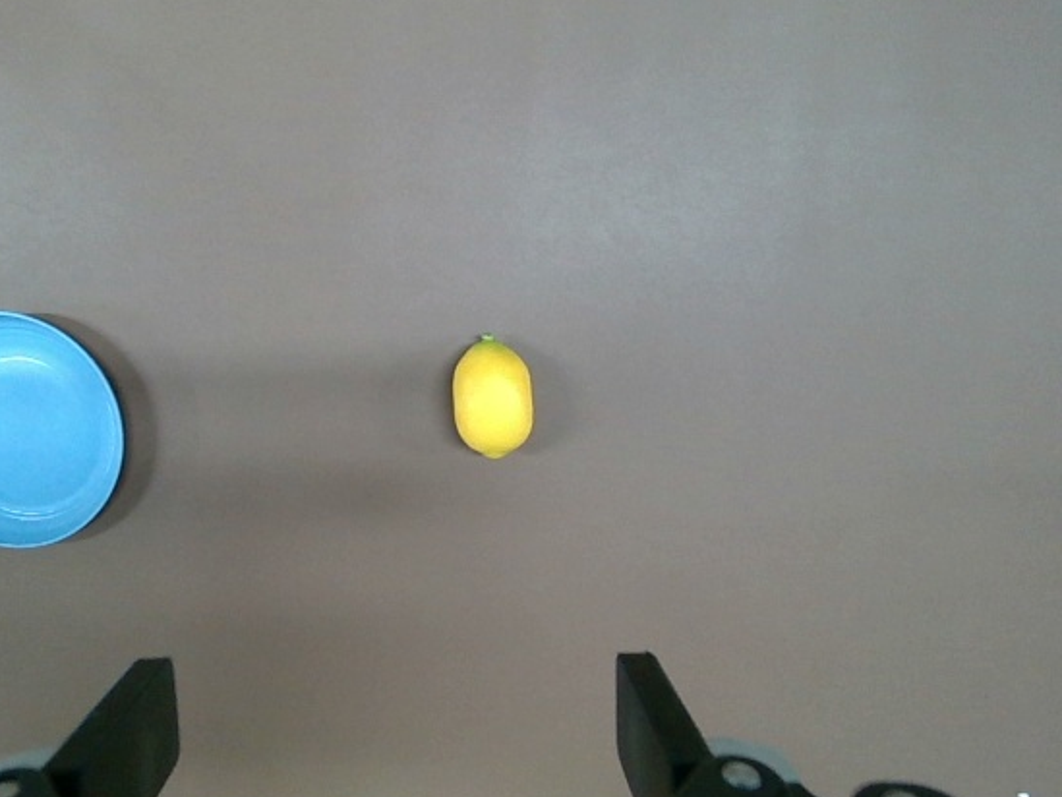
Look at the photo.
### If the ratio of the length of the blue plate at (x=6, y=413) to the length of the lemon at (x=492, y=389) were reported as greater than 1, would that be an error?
no

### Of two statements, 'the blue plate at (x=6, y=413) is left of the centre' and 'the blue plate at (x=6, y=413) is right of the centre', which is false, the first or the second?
the second

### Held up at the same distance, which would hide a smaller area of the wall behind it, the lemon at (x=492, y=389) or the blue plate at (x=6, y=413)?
the lemon

